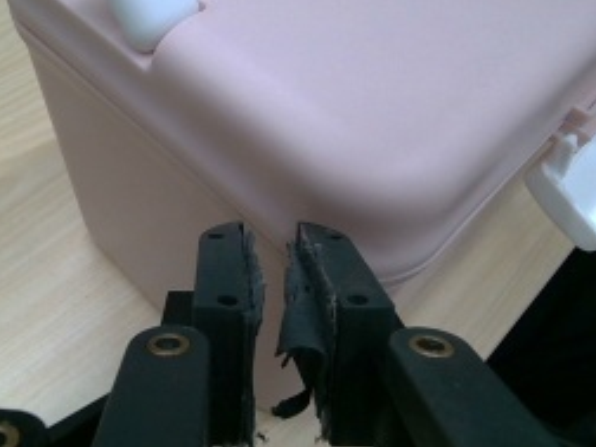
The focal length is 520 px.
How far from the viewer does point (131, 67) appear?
115mm

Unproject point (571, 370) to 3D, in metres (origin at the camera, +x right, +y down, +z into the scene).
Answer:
(0.162, 0.089, 0.329)

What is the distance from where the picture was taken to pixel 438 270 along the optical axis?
0.904 feet

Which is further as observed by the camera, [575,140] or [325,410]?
[575,140]

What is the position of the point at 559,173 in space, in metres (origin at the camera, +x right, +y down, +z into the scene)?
(0.076, -0.014, 0.163)

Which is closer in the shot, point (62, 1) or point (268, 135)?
point (268, 135)

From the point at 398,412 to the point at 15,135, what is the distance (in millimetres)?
289

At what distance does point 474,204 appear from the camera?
0.421 feet

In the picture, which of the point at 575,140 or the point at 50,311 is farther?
the point at 50,311

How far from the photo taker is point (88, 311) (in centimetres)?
23.0

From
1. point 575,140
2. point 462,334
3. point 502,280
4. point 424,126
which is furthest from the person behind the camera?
point 502,280

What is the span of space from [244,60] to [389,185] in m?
0.038

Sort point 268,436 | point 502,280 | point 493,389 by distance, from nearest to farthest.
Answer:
point 493,389
point 268,436
point 502,280

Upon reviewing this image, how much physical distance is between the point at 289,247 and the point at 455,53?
0.051m

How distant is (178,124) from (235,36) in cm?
2.1

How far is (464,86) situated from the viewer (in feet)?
0.402

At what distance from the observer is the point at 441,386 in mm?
65

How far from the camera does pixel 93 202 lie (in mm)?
207

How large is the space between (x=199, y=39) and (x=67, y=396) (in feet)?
0.567

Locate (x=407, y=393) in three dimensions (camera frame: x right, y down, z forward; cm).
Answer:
(1.4, 2.2, 6.8)

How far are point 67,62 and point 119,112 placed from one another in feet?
0.104

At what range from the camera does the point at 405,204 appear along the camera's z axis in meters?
0.109

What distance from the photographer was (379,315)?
0.077m
